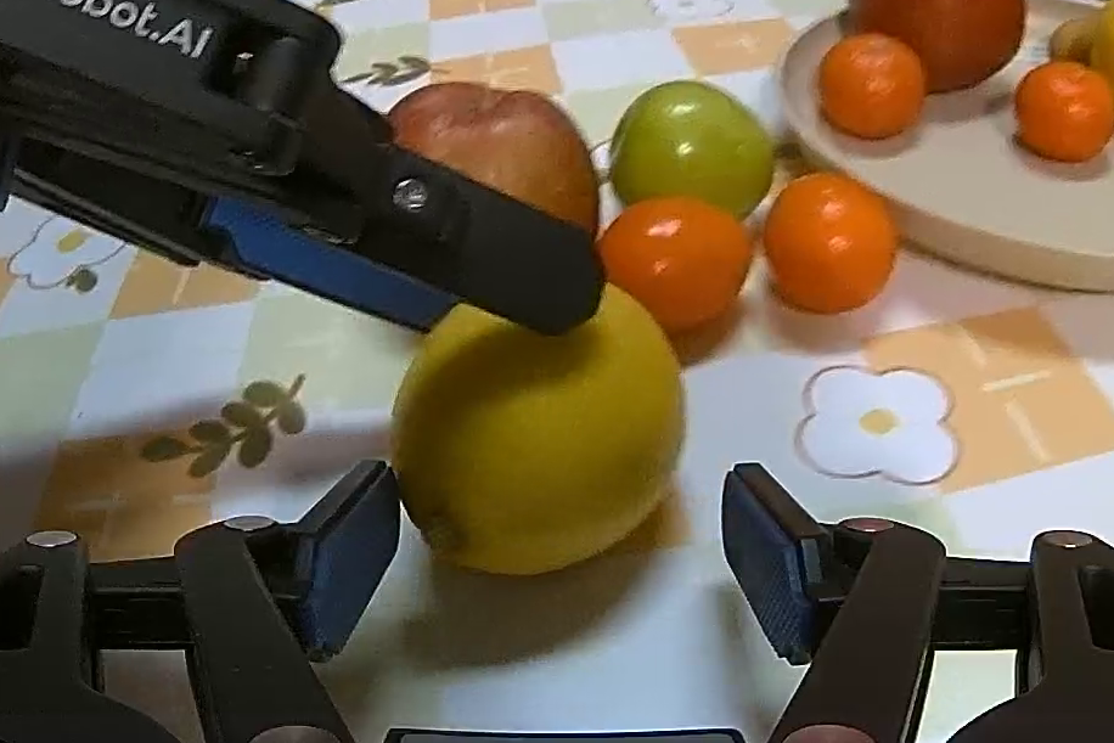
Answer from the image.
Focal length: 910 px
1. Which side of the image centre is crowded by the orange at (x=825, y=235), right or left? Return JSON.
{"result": "right"}
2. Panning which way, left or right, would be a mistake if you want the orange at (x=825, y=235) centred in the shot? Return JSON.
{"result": "left"}
